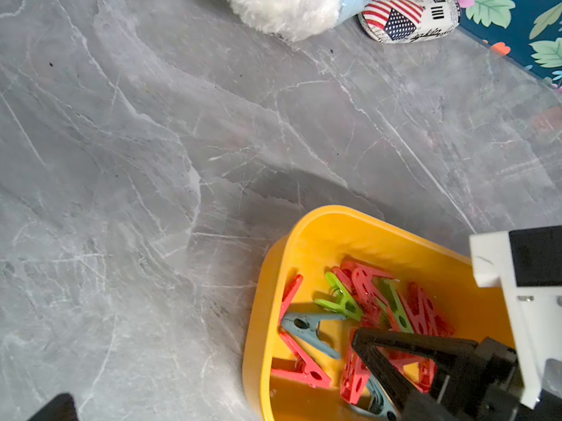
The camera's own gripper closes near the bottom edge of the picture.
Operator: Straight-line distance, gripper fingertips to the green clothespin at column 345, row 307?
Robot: 21.8 cm
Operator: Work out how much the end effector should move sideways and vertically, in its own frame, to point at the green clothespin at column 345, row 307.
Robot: 8.5 cm to the right, 10.9 cm down
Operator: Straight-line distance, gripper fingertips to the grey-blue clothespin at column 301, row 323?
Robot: 19.1 cm
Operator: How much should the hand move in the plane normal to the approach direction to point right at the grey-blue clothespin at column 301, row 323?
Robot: 4.4 cm to the right, 11.0 cm down
